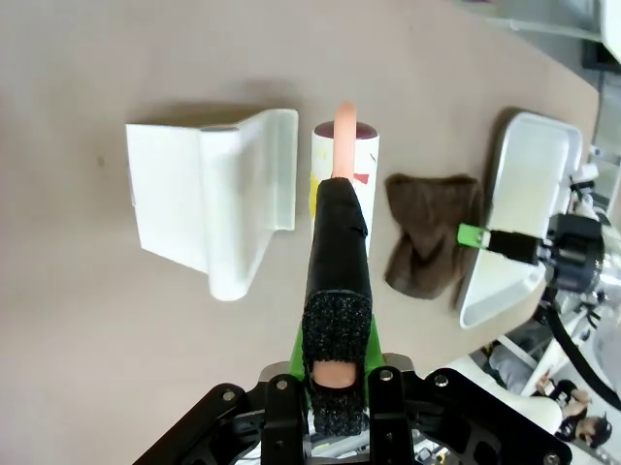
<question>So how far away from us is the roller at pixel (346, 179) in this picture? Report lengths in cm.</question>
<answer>16.9 centimetres</answer>
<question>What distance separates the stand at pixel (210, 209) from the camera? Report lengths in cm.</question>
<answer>19.3 centimetres</answer>
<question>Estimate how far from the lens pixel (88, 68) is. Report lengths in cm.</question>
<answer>18.7 centimetres</answer>
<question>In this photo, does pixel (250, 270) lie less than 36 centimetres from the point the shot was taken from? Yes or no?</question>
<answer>Yes</answer>
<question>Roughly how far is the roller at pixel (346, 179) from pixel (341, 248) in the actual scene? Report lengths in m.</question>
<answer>0.062 metres</answer>
